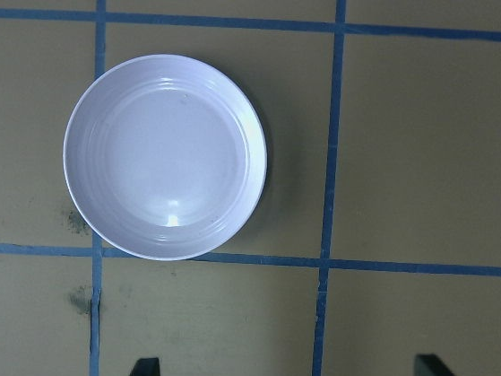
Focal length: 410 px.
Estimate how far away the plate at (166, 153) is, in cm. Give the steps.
Actual span ≈ 19.8 cm
Opposite edges: (164, 55), (164, 259)
Apparent span = 259 − 55 = 204 px
Distance = focal length × actual span / apparent span = 410 × 19.8 / 204 = 39.8 cm
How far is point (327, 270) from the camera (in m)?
0.437
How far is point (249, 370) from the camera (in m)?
0.447
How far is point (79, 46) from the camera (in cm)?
42.2
